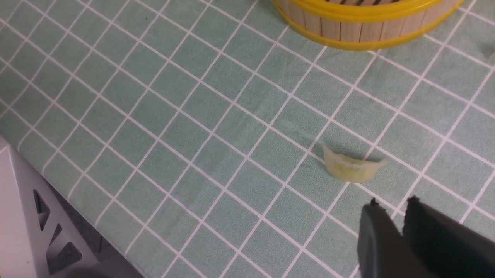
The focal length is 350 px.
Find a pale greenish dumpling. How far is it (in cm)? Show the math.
Location: (350, 168)
Edges: (317, 158), (375, 174)
Size in pixels = √((375 − 317)² + (174 − 158)²) = 60 px
Actual size ≈ 5.6 cm
Depth = focal length × actual size / size in pixels = 350 × 5.6 / 60 = 32.7 cm
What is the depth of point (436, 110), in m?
0.33
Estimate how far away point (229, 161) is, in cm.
36.4
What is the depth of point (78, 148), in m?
0.41
